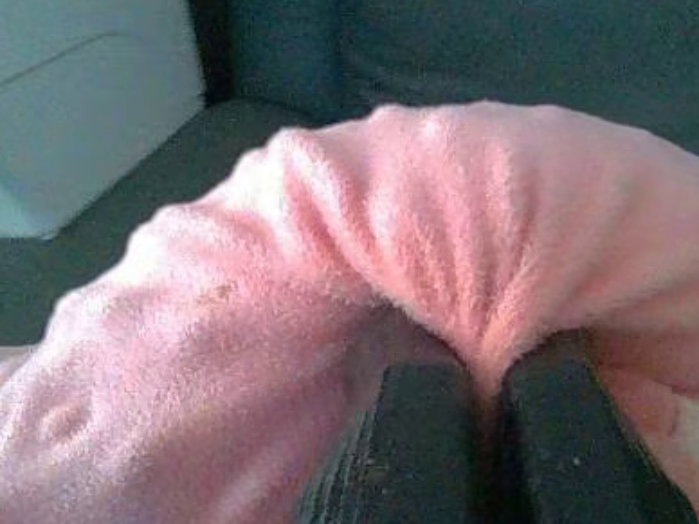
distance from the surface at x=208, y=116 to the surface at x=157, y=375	79 centimetres.
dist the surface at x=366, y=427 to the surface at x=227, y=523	4 centimetres.
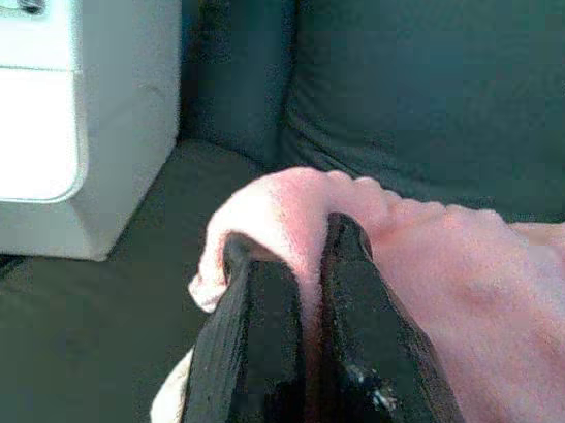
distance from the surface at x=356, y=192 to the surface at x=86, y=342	29 centimetres.
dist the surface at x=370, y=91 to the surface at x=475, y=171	18 centimetres.
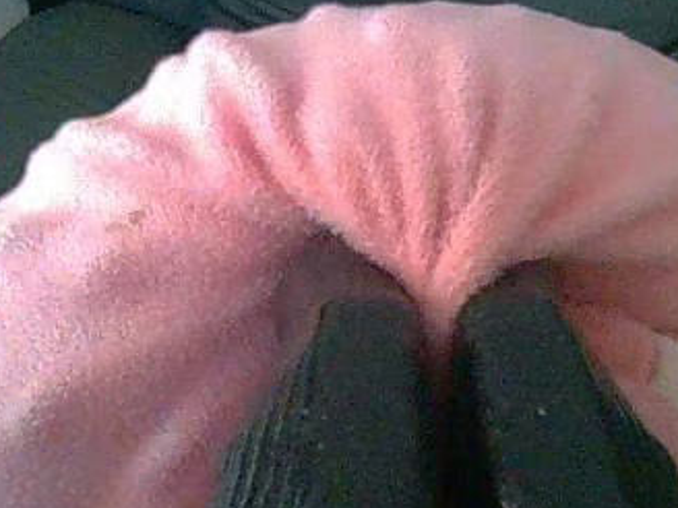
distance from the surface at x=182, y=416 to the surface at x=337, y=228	3 centimetres.
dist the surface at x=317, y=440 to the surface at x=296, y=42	6 centimetres.
